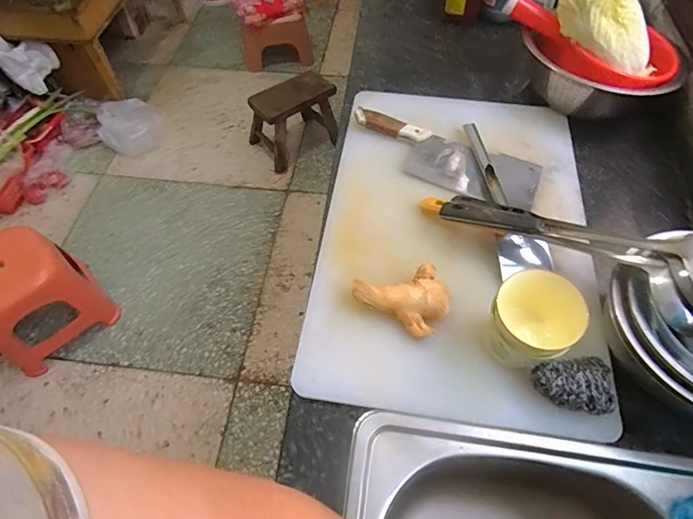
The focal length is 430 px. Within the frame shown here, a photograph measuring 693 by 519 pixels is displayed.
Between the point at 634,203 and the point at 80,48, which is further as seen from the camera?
the point at 80,48

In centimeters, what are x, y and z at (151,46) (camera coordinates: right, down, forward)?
(-102.0, -111.7, 224.7)

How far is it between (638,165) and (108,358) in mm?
1448

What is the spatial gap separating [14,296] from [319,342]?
105.8 cm

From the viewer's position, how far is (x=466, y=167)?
63.5 centimetres

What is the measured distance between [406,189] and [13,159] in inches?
64.29

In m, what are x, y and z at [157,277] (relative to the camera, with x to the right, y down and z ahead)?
(-0.652, 0.063, 1.481)

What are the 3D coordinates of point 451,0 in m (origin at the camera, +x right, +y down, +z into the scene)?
(0.215, -0.532, 0.871)

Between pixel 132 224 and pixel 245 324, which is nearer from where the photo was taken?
pixel 245 324

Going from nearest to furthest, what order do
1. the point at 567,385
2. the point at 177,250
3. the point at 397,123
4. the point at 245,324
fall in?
1. the point at 567,385
2. the point at 397,123
3. the point at 245,324
4. the point at 177,250

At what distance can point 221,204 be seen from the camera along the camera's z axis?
1.646 meters

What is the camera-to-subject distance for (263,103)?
1557 millimetres

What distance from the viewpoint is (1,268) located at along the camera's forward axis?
3.770 ft

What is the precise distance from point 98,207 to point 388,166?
140.7cm

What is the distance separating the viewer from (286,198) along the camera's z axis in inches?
65.48

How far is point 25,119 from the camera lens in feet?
5.468

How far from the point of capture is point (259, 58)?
2.130 m

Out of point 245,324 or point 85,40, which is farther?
point 85,40

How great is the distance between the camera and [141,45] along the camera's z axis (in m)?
2.180

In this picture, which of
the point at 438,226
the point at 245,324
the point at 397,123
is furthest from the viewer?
the point at 245,324

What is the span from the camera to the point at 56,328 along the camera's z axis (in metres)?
1.264

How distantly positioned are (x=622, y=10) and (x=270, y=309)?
1.165 metres

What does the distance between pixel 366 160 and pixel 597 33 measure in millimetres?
389
